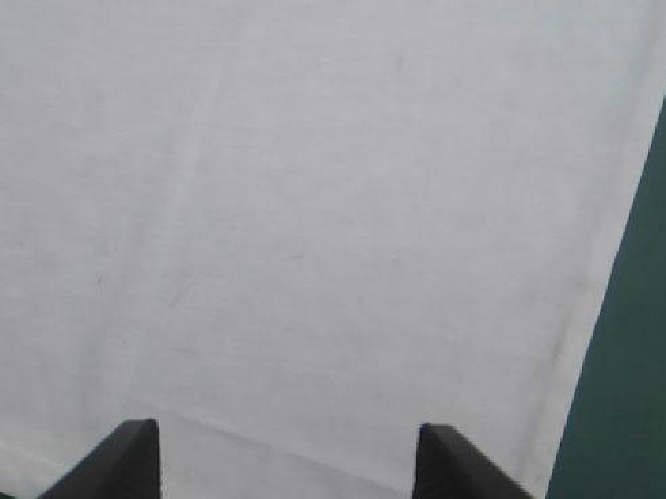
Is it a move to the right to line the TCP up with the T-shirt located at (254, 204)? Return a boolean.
false
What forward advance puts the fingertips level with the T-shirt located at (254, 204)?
15.8 centimetres
